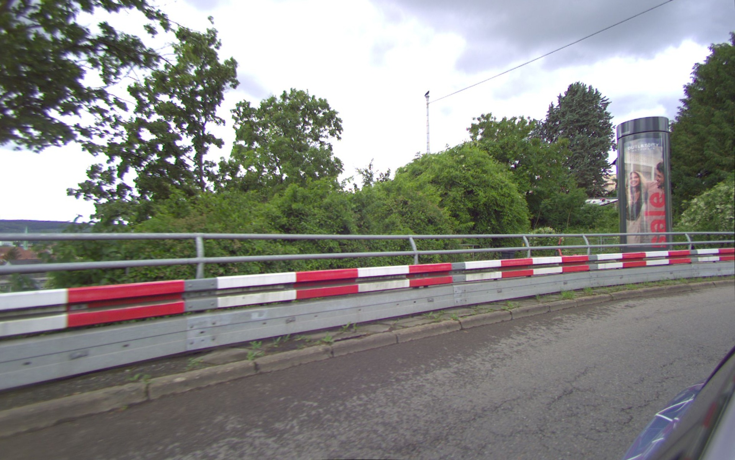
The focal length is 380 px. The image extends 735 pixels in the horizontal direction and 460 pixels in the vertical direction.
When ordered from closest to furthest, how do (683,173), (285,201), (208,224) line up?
(208,224) → (285,201) → (683,173)

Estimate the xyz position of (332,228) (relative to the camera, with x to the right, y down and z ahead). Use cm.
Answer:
(-69, 5, 859)

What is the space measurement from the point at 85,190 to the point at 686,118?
3229cm

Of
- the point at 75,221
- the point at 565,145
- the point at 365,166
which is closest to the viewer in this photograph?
the point at 75,221

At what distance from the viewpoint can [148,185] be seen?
12.4 meters

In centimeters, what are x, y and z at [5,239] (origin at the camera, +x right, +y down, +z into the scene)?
(-284, 11, 302)

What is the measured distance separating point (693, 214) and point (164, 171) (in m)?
24.7

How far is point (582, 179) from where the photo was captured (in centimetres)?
4259

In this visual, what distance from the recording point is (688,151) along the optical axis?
2282 cm

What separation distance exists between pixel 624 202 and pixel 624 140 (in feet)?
6.73

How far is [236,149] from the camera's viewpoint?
20800 millimetres

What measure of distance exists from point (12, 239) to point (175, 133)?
11970 mm

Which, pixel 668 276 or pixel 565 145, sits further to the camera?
pixel 565 145

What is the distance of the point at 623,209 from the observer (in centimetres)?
1298

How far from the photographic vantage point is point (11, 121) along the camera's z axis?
614cm

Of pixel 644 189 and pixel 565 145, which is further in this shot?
pixel 565 145

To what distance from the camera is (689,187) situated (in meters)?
22.3

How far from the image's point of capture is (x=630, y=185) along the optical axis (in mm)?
12699

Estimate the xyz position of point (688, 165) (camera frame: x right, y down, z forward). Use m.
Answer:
(19.38, -3.45, 22.59)

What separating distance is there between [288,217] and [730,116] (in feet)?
86.5

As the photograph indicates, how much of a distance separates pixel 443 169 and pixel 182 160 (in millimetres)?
9768

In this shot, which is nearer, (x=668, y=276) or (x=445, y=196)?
(x=668, y=276)

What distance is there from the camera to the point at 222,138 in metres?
15.3
